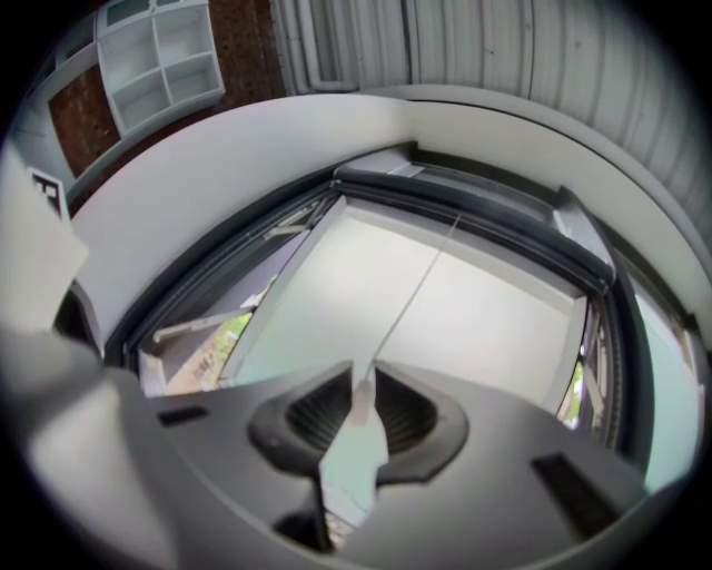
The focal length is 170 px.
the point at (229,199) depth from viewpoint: 0.345 m
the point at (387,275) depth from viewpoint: 0.437 m
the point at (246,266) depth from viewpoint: 0.424 m
